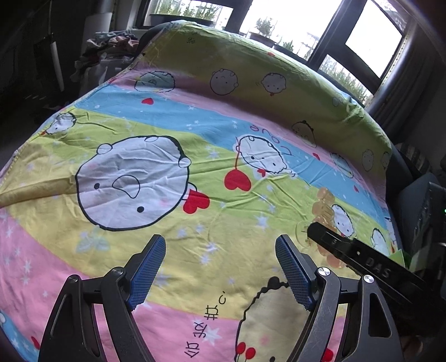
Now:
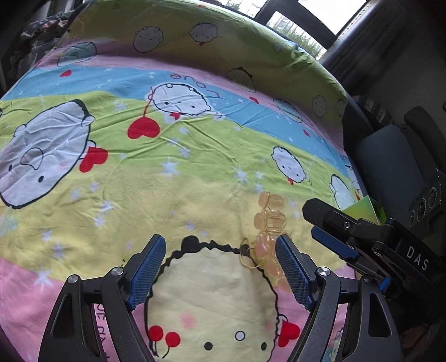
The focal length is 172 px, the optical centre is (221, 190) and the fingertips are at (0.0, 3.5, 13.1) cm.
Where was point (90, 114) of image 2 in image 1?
[186, 155]
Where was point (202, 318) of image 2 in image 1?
[273, 338]
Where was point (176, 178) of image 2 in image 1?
[267, 231]
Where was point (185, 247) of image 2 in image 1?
[270, 284]
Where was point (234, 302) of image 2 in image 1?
[295, 328]
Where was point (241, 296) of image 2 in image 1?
[301, 323]
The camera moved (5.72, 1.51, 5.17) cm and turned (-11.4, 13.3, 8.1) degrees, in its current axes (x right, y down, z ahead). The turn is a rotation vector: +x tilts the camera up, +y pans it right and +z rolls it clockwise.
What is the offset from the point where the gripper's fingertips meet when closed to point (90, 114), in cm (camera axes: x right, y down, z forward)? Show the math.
Match in image 1: (186, 155)
Lens distortion: too large to triangulate
Depth ≈ 16.0 cm
Right of the camera ≈ -17.0 cm
Down from the camera ≈ -10.0 cm
From the fingertips = (right, down, depth) − fingertips = (-17.0, -10.0, 16.0) − (0.0, 3.5, 13.1) = (-17.0, -13.5, 2.9) cm
If I closed now, would that point be between the fingertips? no
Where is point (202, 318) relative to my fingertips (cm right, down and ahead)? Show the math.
Match in image 1: (273, 338)
Lens distortion: too large to triangulate
Depth ≈ 11.4 cm
Right of the camera ≈ -1.6 cm
Down from the camera ≈ 10.7 cm
From the fingertips = (right, down, depth) − fingertips = (-1.6, 10.7, 11.4) − (0.0, 3.5, 13.1) = (-1.6, 7.2, -1.7) cm
If I closed now, would that point be between the fingertips? no
